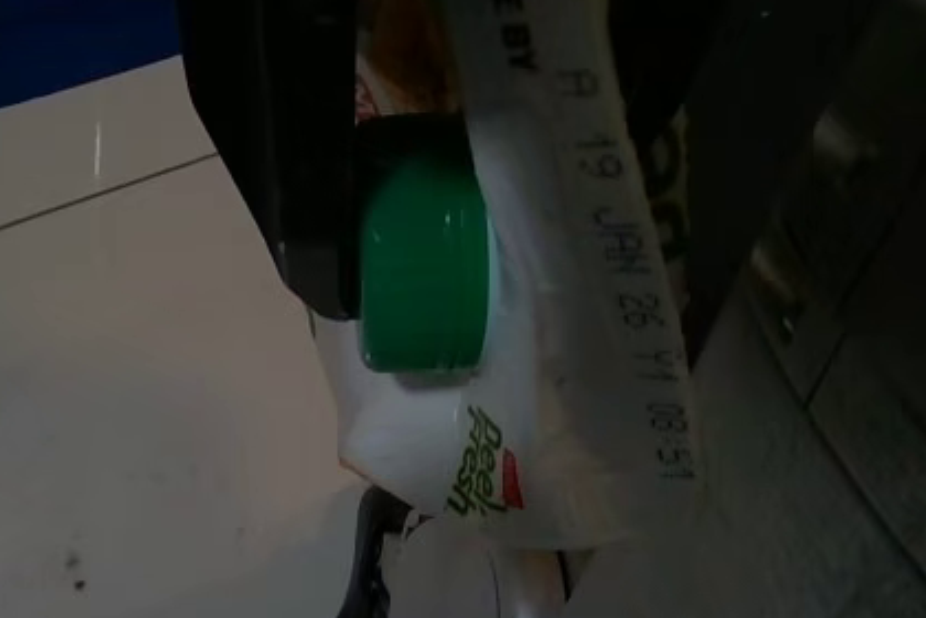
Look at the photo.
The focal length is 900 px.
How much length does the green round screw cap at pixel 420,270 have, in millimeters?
20 mm, roughly.
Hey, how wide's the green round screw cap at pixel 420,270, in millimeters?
12 mm wide.
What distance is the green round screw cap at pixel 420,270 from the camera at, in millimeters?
Roughly 81 mm.
